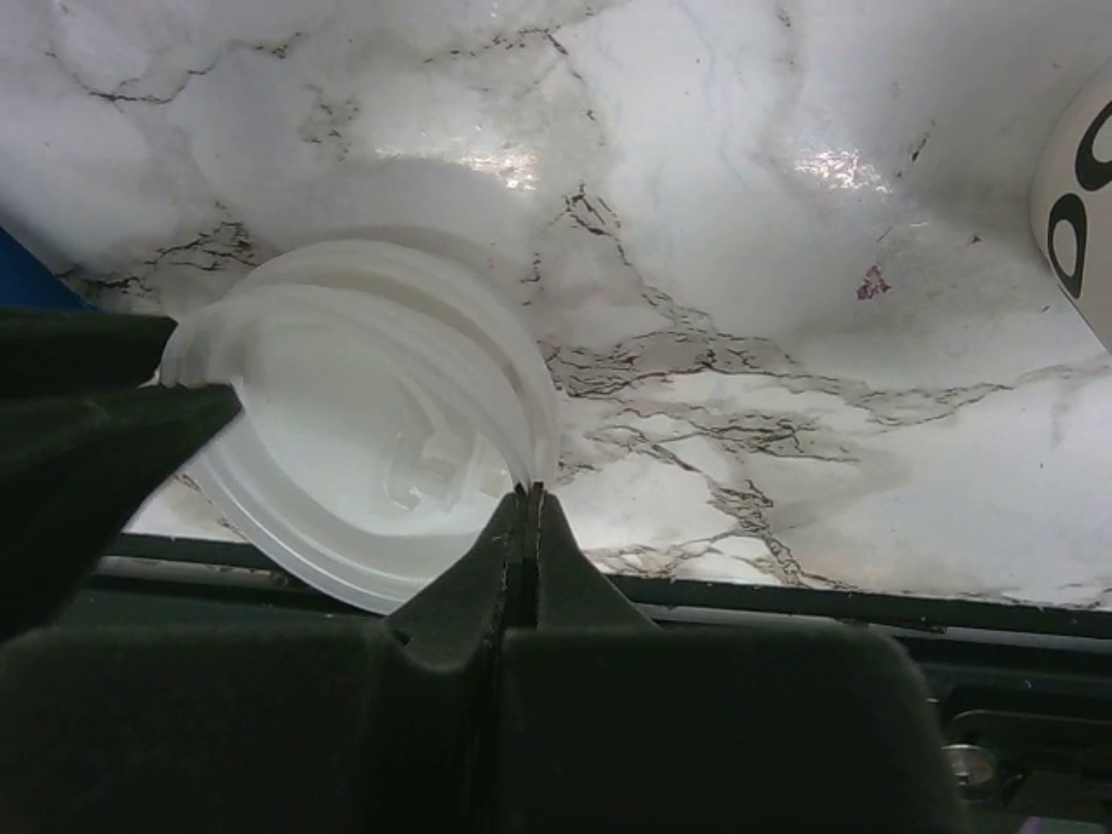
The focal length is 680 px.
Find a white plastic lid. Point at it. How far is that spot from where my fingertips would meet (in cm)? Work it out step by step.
Where the fingertips would meet: at (532, 511), depth ~ 14.9 cm
White plastic lid: at (395, 391), depth ~ 16.4 cm
Ahead = object depth - fingertip depth = 16.4 - 14.9 = 1.5 cm
Right of the fingertips ~ -3.4 cm
Down from the fingertips ~ -2.7 cm
Distance = sqrt(ahead**2 + right**2 + down**2) = sqrt(1.5**2 + (-3.4)**2 + (-2.7)**2) = 4.6 cm
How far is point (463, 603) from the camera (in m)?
0.087
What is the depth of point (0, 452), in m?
0.109
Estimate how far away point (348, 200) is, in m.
0.162
